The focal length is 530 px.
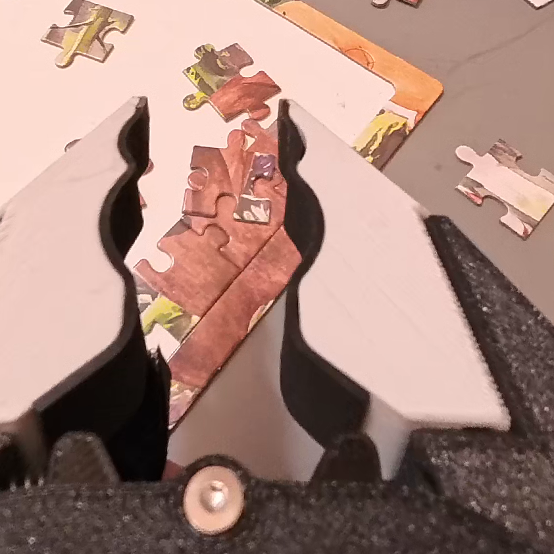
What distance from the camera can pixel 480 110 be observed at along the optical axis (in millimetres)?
235

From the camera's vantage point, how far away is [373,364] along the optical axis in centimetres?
7.5

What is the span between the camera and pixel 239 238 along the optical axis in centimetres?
20.4

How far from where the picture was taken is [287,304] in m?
0.082

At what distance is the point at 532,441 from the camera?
0.230 feet

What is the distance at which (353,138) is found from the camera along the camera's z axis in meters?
0.223

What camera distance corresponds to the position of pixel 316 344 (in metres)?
0.076
